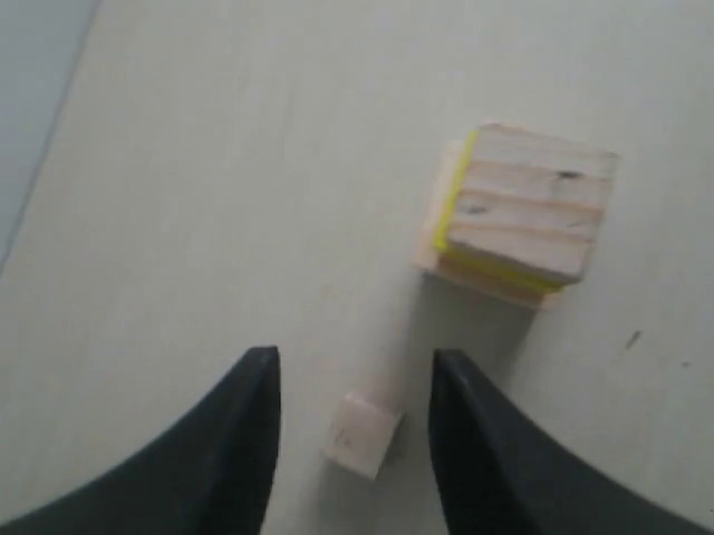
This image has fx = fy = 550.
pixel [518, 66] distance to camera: 39.1 centimetres
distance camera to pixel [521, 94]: 38.8 centimetres
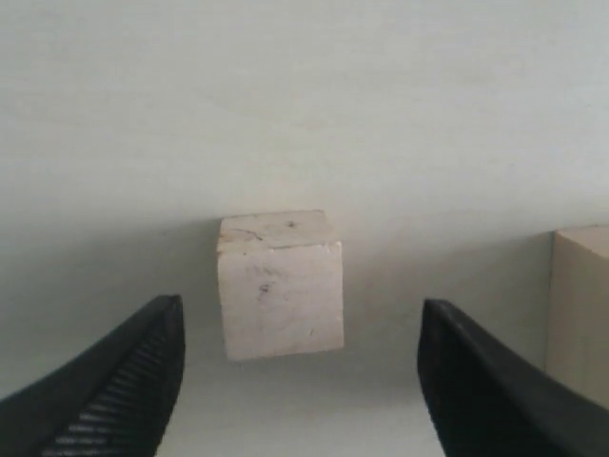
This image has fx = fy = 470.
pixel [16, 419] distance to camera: 6.5 centimetres
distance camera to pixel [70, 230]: 18.1 centimetres
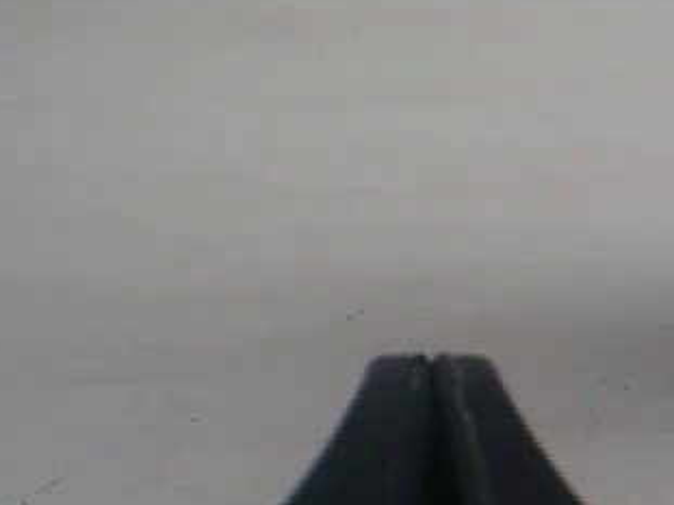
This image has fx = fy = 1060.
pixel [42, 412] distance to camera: 35.8 centimetres
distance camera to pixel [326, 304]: 38.8 centimetres
